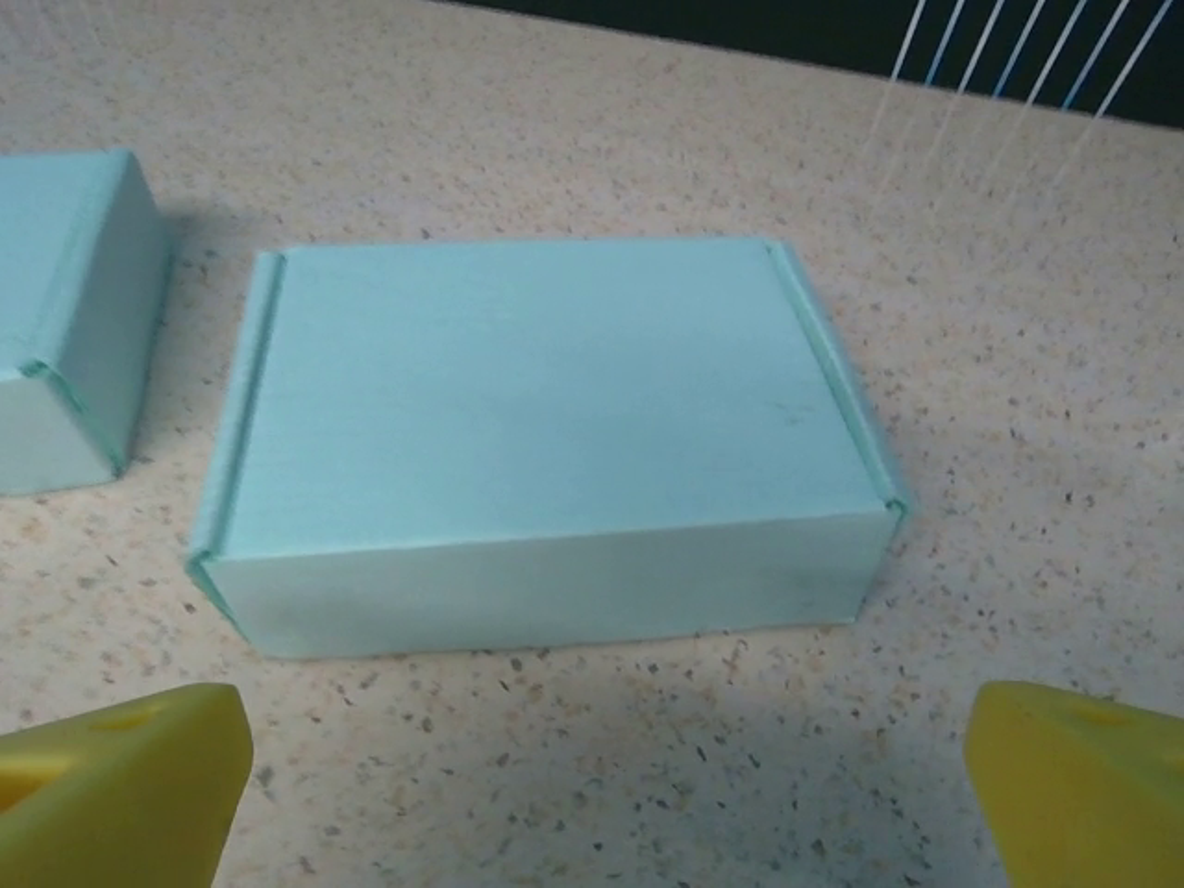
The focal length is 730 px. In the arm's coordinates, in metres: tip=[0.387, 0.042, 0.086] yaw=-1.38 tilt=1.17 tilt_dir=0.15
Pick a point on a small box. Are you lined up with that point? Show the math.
Small box: at (520, 443)
Where the gripper would land if it went straight down: (572, 853)
Gap right in the picture ≈ -0.015 m
Gap up in the picture ≈ 0.074 m
Picture right, in the arm's axes = (cos(yaw), sin(yaw)) = (cos(-1.38), sin(-1.38)) = (0.190, -0.982)
Picture up, in the arm's axes = (-sin(yaw), cos(yaw)) = (0.982, 0.190)
Move = gap right × picture right + gap up × picture up = -0.015 × (0.190, -0.982) + 0.074 × (0.982, 0.190) = (0.070, 0.029) m
Target = tip + move = (0.387, 0.042) + (0.070, 0.029) = (0.457, 0.071) m
Distance to move = √(0.070² + 0.029²) = 0.076 m
Lined up (within 0.02 m)? 0.076 ≥ 0.02, so no
